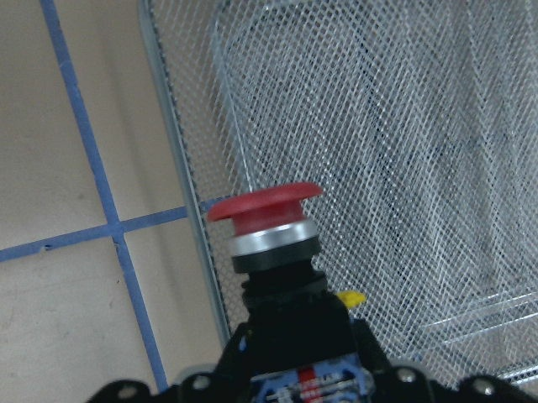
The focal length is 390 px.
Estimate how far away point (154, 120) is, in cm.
31.7
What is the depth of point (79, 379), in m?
0.345
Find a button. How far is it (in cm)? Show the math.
Pixel: (265, 206)
Opposite edges: (261, 190), (270, 227)
Apparent span = sqrt((270 - 261)^2 + (227 - 190)^2) = 38 px
True span: about 1.4 cm
Distance = focal length * true span / apparent span = 390 * 1.4 / 38 = 14.4 cm
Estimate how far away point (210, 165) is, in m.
0.328
